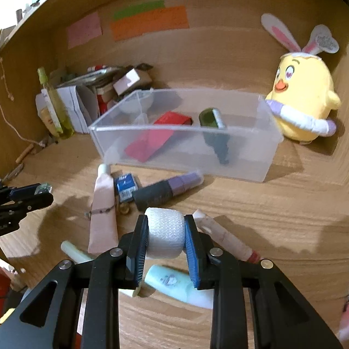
Where along the depth axis is the pink tube at 102,216, counting from the camera? Tell me briefly.
Estimated at 174 mm.
Where along the depth axis is the dark green bottle at 207,118, counting from the camera? Tell me briefly.
Estimated at 249 mm.
Where along the depth axis is point 157,140, counting from the camera? Tell me briefly.
Estimated at 208 mm.
Where along the depth axis is the red packet at 155,135, counting from the camera? Tell me briefly.
Estimated at 203 mm.
Where along the depth axis is the small blue box at 125,186, counting from the camera? Tell me briefly.
Estimated at 223 mm.
Where along the depth axis is the purple cap at 181,183, counting from the camera? Tell me briefly.
Estimated at 200 mm.
